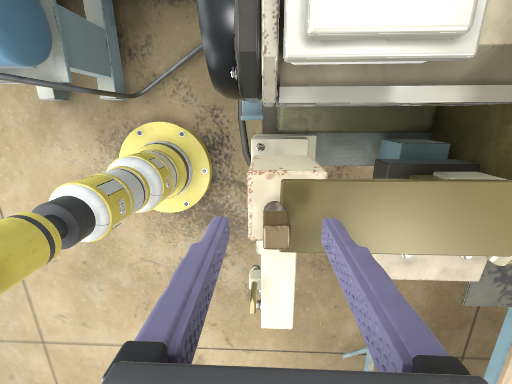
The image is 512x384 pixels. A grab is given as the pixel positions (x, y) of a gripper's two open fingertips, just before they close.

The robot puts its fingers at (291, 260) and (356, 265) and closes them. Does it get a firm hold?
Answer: No

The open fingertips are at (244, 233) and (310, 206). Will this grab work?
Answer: Yes

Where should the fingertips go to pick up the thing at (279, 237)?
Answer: [[248, 217], [303, 218]]

